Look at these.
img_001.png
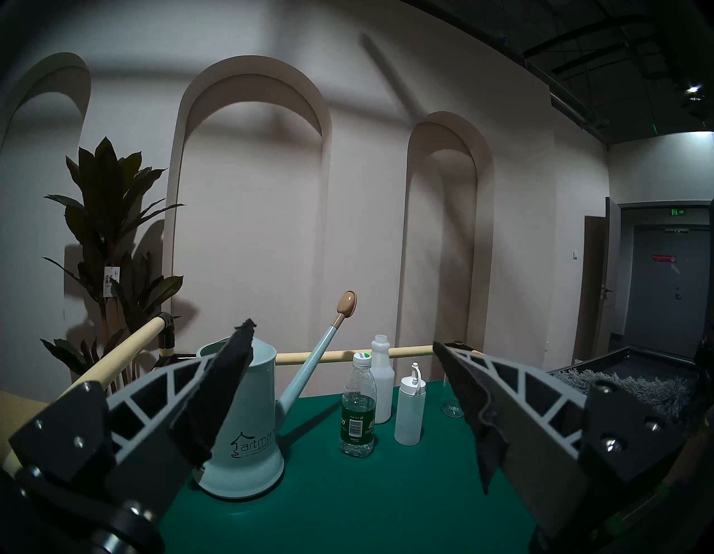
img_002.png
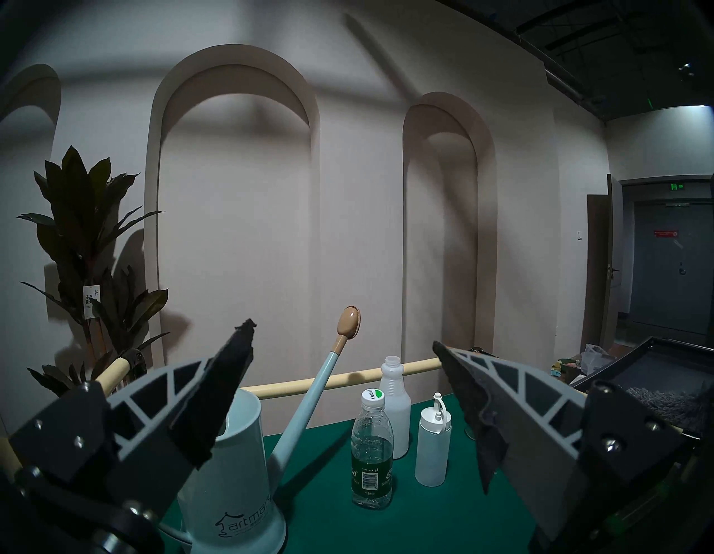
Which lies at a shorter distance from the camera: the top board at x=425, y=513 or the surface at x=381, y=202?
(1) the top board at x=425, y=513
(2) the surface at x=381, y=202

1

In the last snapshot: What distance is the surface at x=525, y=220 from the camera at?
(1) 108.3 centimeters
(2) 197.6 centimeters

2

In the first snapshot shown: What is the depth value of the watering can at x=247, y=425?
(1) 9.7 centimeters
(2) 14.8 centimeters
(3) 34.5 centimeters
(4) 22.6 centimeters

3

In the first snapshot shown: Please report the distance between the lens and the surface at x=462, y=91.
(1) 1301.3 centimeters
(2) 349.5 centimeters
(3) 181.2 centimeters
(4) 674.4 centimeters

3

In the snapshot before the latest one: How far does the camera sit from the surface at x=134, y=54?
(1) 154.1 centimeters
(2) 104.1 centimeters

2

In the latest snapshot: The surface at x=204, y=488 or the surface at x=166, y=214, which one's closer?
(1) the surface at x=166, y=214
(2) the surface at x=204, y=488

2

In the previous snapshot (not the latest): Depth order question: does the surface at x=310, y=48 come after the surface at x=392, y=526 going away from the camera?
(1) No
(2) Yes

2

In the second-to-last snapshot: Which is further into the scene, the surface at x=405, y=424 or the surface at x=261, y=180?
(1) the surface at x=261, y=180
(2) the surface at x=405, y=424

1

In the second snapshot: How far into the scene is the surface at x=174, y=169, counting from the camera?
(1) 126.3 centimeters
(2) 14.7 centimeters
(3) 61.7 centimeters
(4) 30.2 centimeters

1

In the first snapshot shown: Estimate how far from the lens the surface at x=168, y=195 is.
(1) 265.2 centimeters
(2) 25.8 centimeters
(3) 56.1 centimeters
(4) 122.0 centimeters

4

